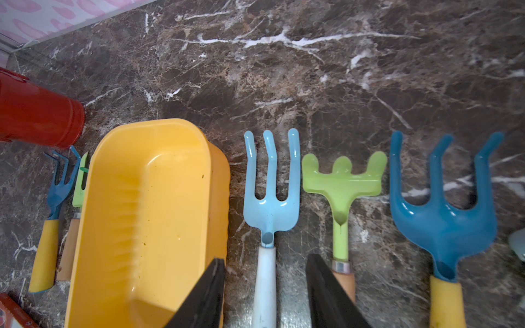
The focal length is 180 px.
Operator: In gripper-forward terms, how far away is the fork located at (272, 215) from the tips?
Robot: about 92 millimeters
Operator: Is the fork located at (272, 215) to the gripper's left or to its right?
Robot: right
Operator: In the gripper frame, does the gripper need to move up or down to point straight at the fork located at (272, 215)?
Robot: down
